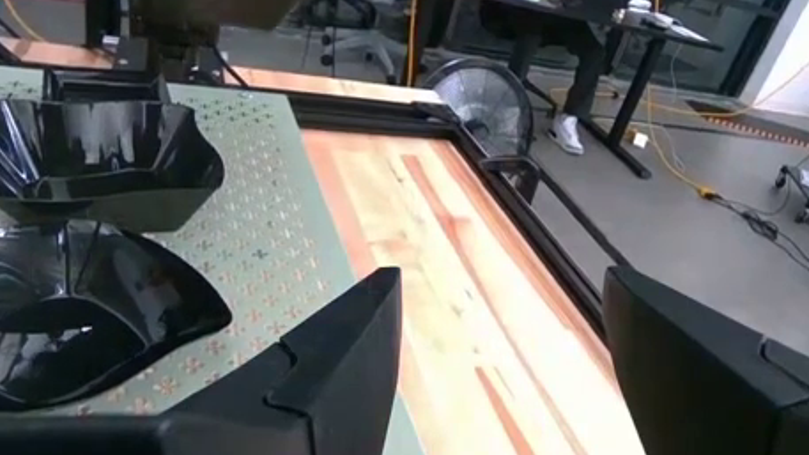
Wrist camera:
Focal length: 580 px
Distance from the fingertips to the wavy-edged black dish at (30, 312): 0.186 metres.
